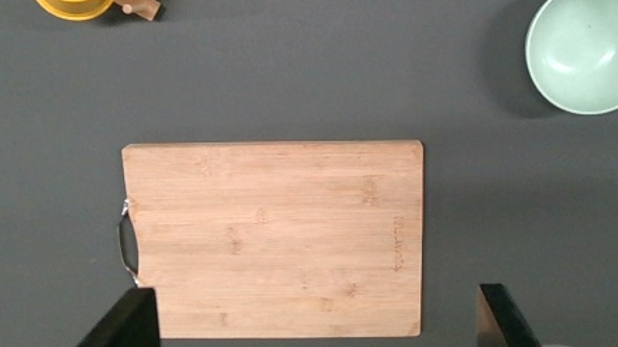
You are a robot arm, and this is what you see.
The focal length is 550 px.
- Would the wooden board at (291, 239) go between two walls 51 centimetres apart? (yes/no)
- yes
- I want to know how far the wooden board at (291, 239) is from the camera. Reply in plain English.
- Approximately 62.2 centimetres.
